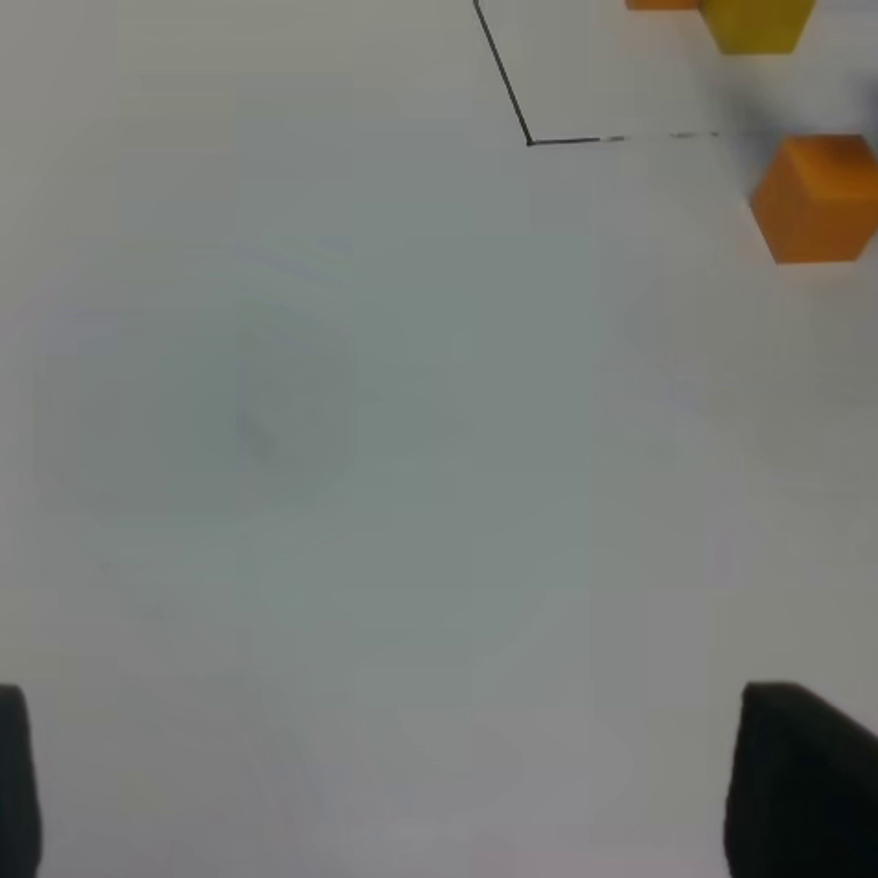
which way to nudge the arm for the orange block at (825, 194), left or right Right.
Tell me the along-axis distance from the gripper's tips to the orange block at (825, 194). 36.8cm.
